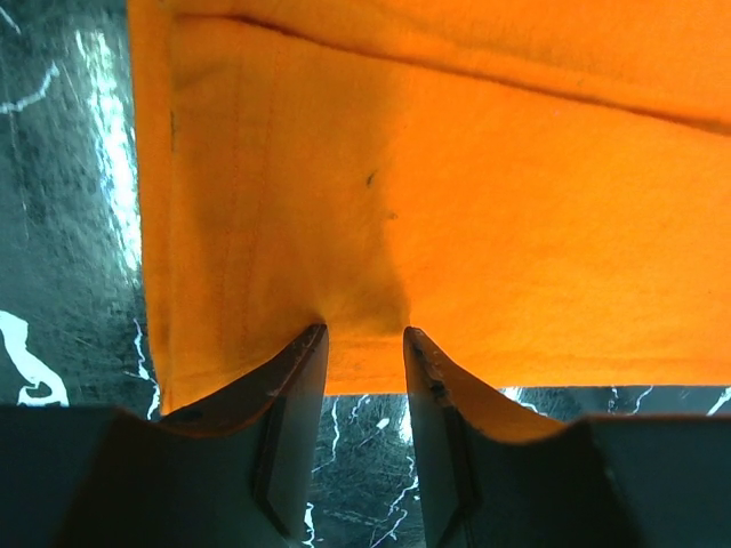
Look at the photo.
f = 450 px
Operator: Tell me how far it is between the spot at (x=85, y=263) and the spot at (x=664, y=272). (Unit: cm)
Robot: 20.5
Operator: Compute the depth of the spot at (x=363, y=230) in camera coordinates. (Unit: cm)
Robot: 13.5
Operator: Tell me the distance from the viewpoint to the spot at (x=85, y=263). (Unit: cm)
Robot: 11.7
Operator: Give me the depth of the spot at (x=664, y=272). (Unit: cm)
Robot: 17.9
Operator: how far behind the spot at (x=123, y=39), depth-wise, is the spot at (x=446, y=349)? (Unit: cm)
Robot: 8.0
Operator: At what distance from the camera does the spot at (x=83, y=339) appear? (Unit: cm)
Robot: 13.0
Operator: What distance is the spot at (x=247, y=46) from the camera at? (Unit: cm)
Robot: 9.9
